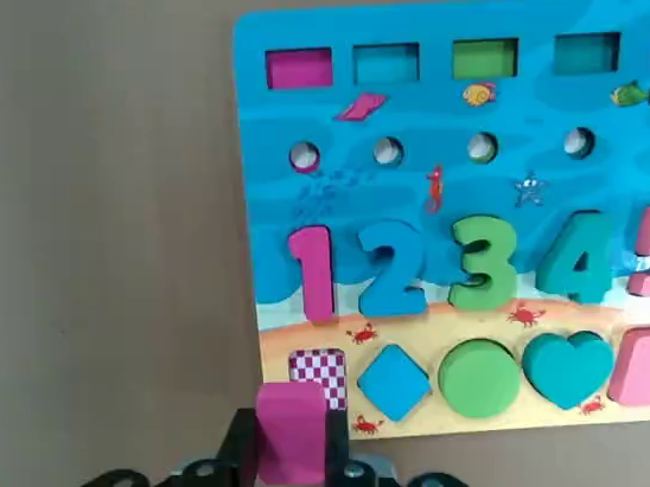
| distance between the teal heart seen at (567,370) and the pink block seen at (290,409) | 13.0 centimetres |
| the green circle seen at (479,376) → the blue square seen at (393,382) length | 3.8 centimetres |
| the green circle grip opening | 3.6 centimetres |
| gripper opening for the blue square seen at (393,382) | 2.8 centimetres |
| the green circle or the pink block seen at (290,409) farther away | the green circle |
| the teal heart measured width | 3.5 centimetres |
